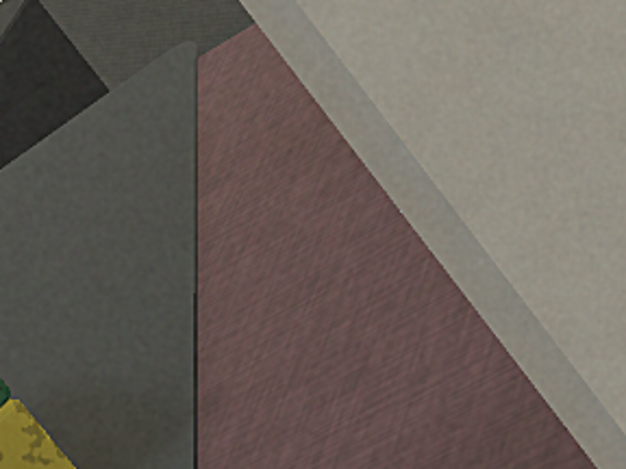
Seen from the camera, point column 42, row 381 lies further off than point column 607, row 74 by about 0.490m.
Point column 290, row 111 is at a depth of 0.886m.
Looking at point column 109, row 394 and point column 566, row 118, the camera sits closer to point column 566, row 118.
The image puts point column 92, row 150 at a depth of 0.984m.
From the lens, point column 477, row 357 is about 0.652m away.
